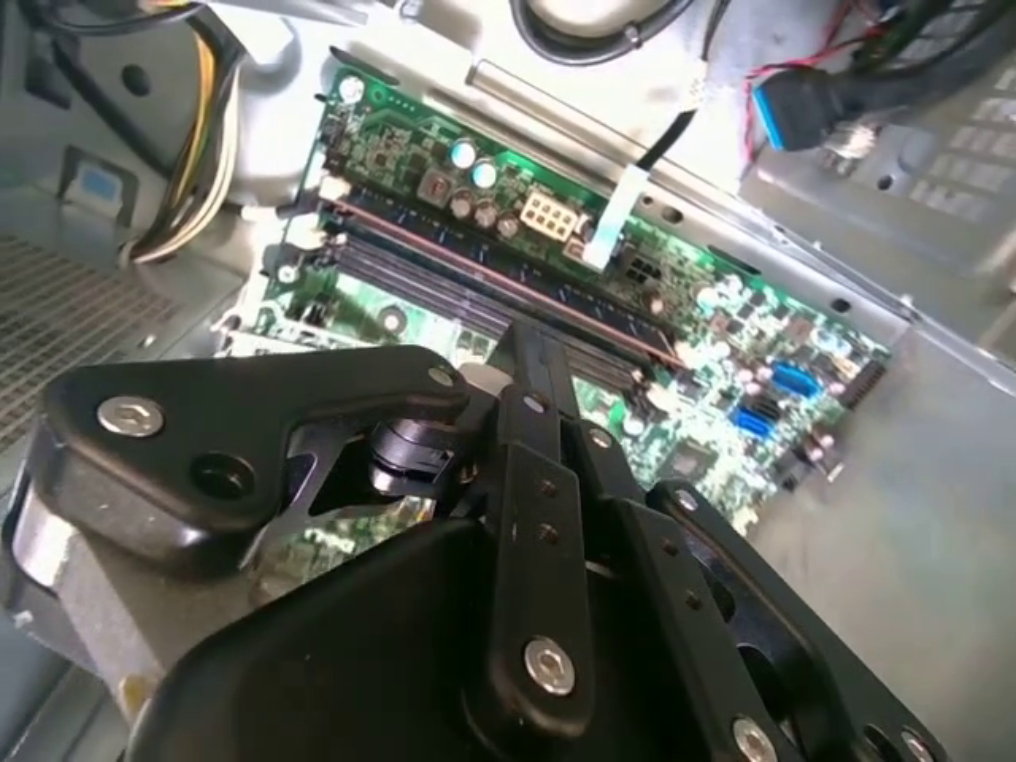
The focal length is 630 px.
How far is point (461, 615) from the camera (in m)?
0.073
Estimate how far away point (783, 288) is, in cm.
25.3
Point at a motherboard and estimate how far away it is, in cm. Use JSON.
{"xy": [442, 237], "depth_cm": 21.6}
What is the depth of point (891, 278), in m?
0.147
